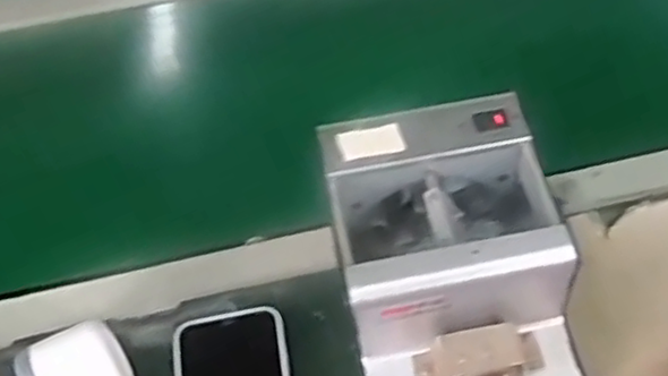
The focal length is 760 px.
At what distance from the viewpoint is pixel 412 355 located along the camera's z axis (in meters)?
0.428

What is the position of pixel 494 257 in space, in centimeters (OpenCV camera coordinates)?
(8.5, 3.7, 38.9)

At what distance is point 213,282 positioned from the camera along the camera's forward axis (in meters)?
0.555

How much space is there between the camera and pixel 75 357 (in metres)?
0.487

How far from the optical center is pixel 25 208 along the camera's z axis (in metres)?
1.325

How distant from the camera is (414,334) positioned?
43.0cm

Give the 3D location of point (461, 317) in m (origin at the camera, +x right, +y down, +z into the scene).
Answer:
(0.074, 0.075, 0.427)

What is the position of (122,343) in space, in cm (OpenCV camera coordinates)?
(-14.4, 11.0, 54.2)

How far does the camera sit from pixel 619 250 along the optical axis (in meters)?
0.542

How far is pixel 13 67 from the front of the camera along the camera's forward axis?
1.299 m

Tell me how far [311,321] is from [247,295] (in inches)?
1.94

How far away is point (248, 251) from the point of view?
560 mm

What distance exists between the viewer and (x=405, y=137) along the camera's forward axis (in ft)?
1.451

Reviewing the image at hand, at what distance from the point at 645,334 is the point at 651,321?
1.1 cm
